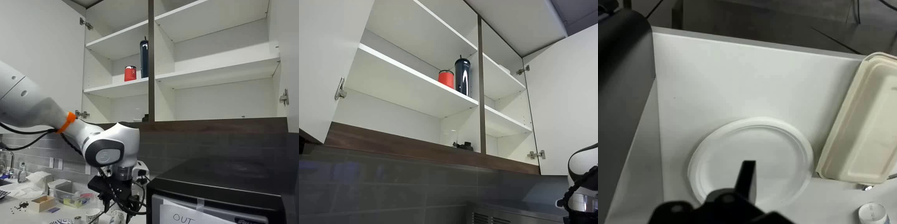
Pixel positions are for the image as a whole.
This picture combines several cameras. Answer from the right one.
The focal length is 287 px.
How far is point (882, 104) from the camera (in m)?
0.439
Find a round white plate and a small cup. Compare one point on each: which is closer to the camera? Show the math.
Round white plate: pixel (764, 150), depth ≈ 51.7 cm
Small cup: pixel (873, 215), depth ≈ 64.8 cm
Depths: 51.7 < 64.8
Closer to the camera: round white plate
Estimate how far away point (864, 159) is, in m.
0.489
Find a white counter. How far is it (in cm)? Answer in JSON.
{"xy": [745, 77], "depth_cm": 44.1}
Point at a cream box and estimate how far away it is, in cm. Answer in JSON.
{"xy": [881, 123], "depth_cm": 45.7}
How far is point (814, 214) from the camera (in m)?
0.648
